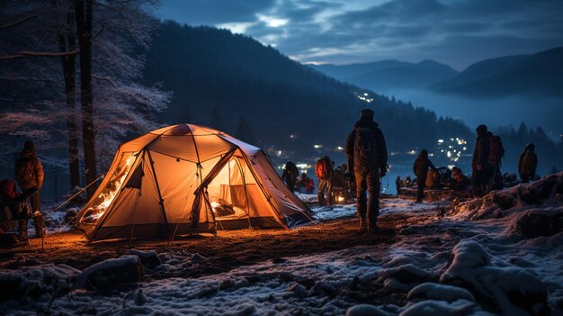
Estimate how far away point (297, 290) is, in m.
4.793
